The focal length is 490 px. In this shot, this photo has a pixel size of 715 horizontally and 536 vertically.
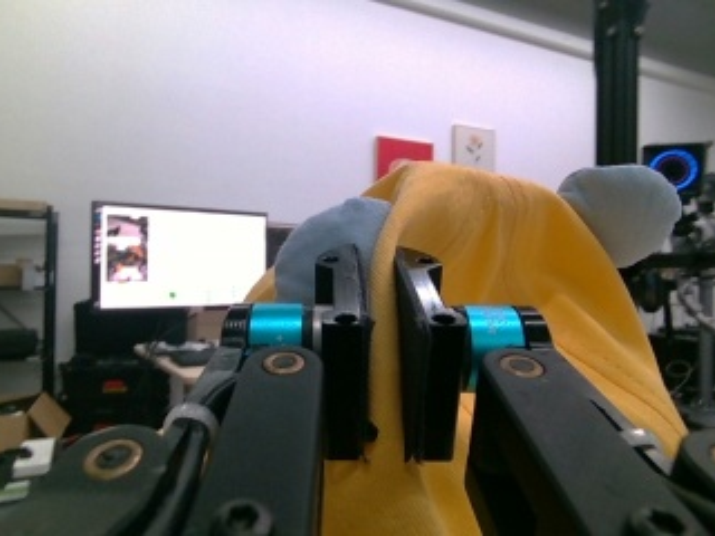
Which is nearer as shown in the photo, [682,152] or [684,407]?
[682,152]

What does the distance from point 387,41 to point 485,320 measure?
385.3 cm

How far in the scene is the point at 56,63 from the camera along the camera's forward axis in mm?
2630

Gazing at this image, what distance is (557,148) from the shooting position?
4.256 m

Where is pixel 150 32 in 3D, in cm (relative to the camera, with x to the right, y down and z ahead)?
(-124.8, -142.3, 284.0)

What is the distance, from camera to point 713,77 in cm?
499.4

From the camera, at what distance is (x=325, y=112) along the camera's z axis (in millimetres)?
3344

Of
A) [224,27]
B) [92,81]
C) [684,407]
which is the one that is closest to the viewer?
[92,81]

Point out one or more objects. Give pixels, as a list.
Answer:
- hat (506,237)

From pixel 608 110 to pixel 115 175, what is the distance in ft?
8.309

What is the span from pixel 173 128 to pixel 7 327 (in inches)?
59.04

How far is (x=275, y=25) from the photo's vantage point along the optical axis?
10.427ft

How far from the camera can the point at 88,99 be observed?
2700 mm

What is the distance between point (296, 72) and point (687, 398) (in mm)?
3516

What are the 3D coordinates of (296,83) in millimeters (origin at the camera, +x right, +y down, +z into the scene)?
(-419, -1244, 3248)

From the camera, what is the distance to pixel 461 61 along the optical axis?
385.1 cm

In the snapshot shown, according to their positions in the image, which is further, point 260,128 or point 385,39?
point 385,39

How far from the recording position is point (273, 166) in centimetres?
318.2
